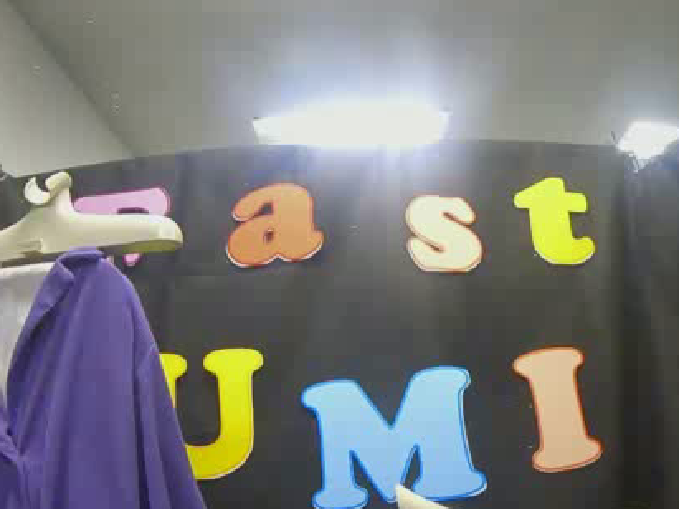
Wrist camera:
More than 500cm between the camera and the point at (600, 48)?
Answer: No.
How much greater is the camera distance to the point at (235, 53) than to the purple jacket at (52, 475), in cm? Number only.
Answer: 228
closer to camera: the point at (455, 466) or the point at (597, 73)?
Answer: point at (455, 466)
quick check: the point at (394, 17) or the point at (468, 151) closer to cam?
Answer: point at (468, 151)
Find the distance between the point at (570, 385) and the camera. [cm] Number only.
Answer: 103
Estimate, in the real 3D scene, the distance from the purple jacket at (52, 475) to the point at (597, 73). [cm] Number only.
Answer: 314
